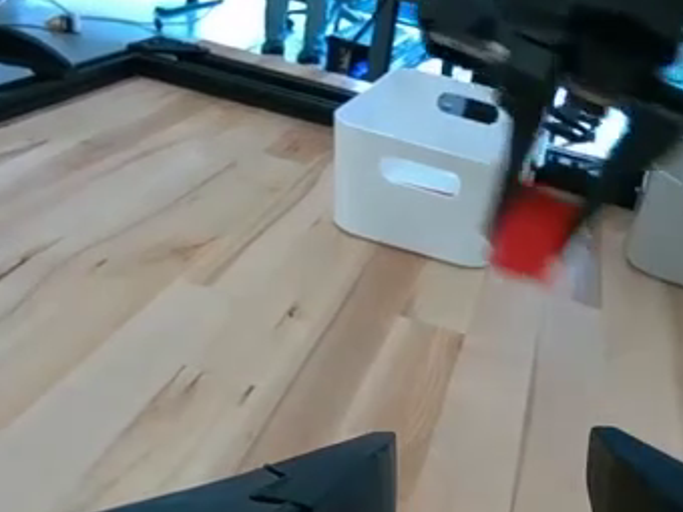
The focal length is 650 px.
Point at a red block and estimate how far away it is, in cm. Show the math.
Pixel: (533, 233)
Opposite edges: (501, 216), (563, 250)
Apparent size = sqrt((563 - 501)^2 + (250 - 216)^2) = 71 px
Real size: about 3.4 cm
Depth = focal length * real size / apparent size = 650 * 3.4 / 71 = 31.1 cm
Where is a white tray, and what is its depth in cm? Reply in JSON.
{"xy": [424, 159], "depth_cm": 43.5}
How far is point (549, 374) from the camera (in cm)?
39.5
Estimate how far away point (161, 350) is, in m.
0.340
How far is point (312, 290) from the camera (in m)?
0.415
